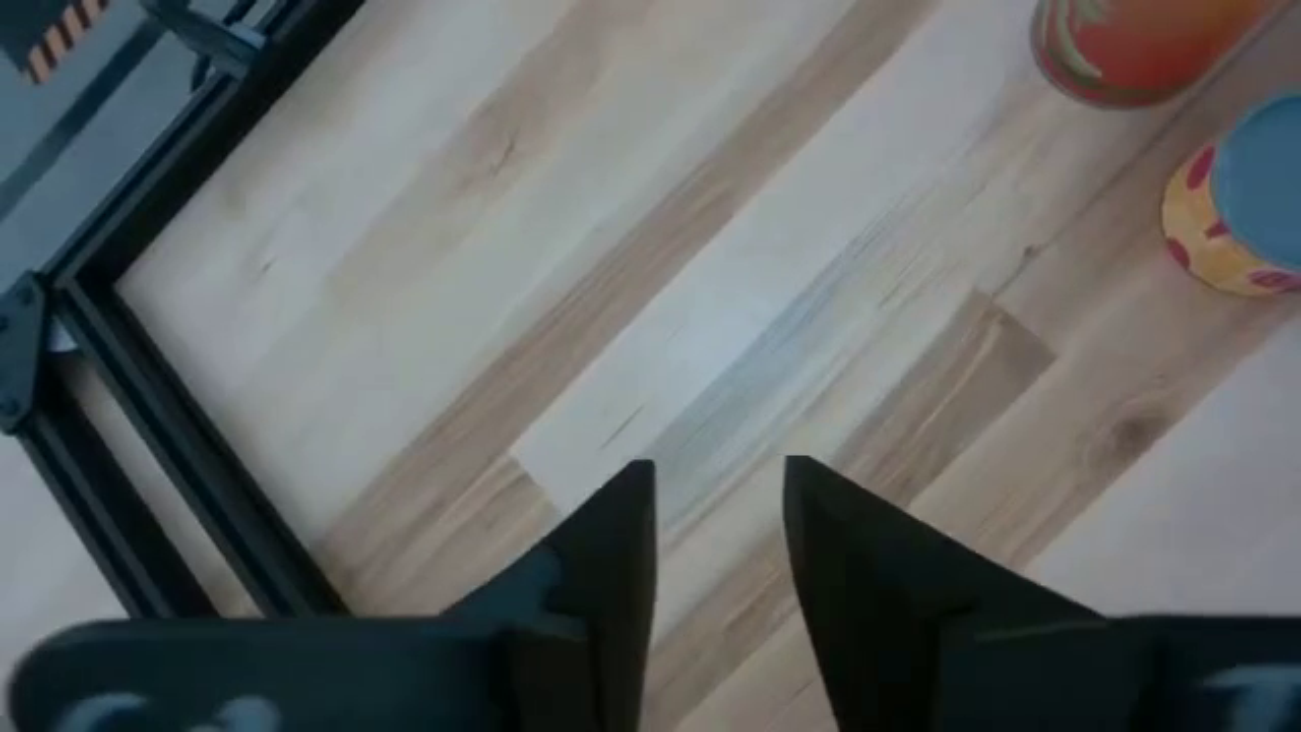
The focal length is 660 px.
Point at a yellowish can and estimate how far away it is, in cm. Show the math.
Location: (1230, 210)
Edges: (1231, 133), (1231, 291)
Size in the image = 291 - 133 = 158 px
True size ~ 5.4 cm
Depth = focal length * true size / size in the image = 660 * 5.4 / 158 = 22.6 cm
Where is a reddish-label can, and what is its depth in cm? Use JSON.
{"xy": [1127, 51], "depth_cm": 21.8}
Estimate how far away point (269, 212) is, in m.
0.337
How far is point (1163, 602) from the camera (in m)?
0.230
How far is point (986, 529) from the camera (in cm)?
24.6
